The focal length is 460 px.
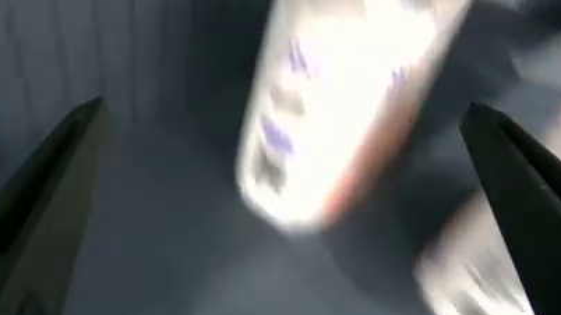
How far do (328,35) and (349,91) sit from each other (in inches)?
1.30

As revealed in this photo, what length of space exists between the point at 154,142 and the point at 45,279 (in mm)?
267

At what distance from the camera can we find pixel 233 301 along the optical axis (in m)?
0.28

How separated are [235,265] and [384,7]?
0.583 feet

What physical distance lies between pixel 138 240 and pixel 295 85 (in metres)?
0.14

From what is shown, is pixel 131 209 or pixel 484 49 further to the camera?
pixel 484 49

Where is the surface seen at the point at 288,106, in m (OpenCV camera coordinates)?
(0.004, -0.029, 0.260)

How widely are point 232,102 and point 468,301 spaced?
23.1 cm

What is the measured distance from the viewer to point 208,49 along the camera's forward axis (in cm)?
39.7

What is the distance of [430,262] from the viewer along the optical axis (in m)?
0.33

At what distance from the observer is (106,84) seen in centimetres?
34.2

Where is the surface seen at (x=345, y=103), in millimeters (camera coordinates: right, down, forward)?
(34, -28, 246)

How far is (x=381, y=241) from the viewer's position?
0.34 m

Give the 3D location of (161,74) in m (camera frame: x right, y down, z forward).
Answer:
(-0.098, -0.068, 0.375)

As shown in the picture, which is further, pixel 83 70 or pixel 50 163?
pixel 83 70

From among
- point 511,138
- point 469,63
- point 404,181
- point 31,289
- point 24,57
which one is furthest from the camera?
point 469,63

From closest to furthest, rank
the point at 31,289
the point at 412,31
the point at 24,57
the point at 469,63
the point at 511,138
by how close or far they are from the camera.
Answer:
the point at 31,289, the point at 511,138, the point at 412,31, the point at 24,57, the point at 469,63

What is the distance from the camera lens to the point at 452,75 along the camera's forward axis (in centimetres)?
51.3

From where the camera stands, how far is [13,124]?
309 millimetres

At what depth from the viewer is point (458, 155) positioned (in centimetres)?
42.3

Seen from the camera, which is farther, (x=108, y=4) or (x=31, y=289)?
(x=108, y=4)

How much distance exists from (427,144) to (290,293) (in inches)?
8.04

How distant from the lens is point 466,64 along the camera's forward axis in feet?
1.76
